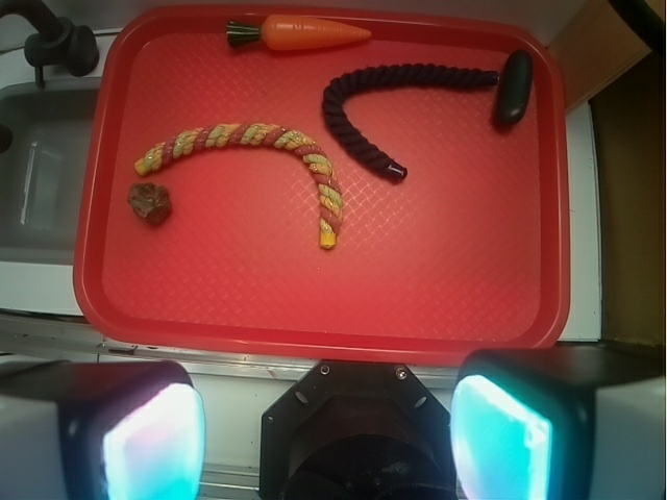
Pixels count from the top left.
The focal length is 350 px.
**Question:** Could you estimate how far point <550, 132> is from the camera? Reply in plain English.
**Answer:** The photo places point <550, 132> at a depth of 0.292m.

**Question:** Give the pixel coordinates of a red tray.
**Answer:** <313, 302>

